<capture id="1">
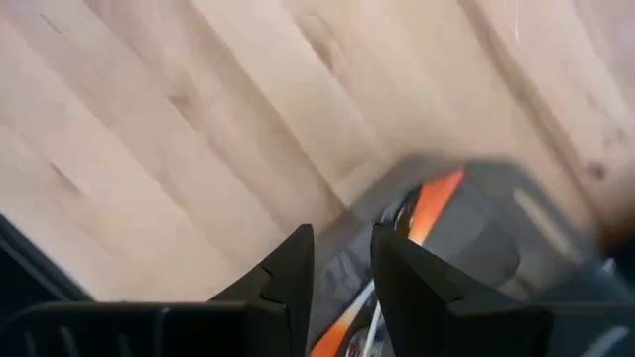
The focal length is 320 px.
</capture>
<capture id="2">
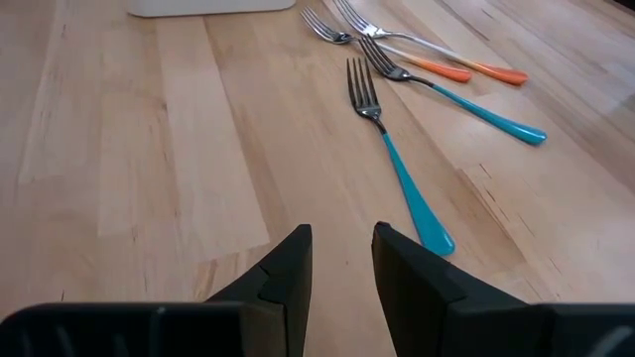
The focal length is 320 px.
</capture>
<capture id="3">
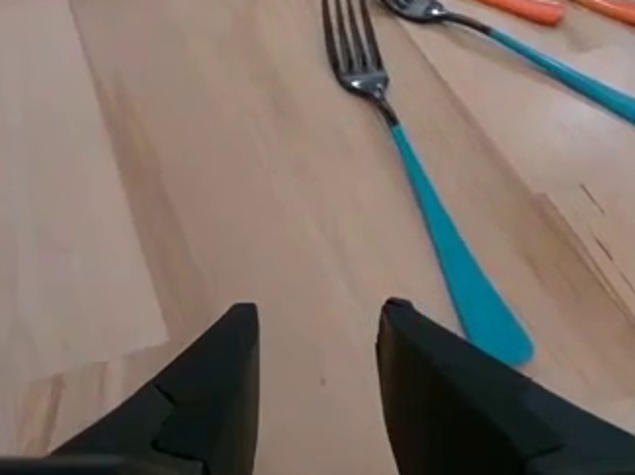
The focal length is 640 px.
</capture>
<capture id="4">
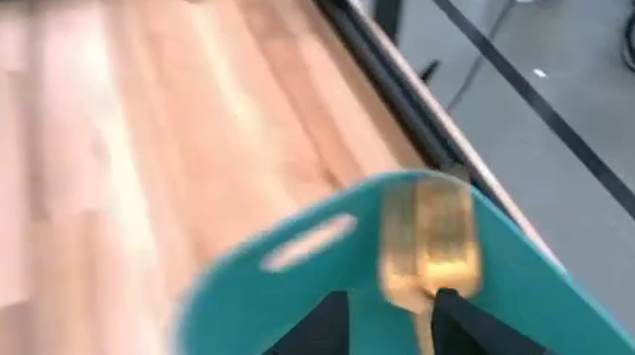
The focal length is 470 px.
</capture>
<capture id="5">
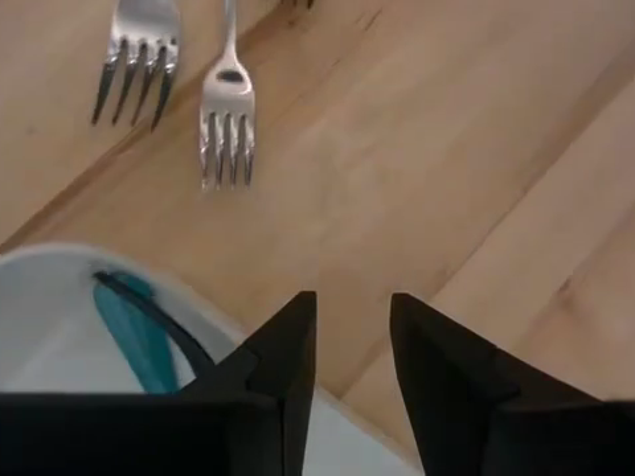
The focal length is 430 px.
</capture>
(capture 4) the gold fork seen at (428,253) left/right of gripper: Right.
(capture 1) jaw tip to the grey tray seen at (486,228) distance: 17 cm.
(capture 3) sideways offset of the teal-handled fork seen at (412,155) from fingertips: 4 cm right.
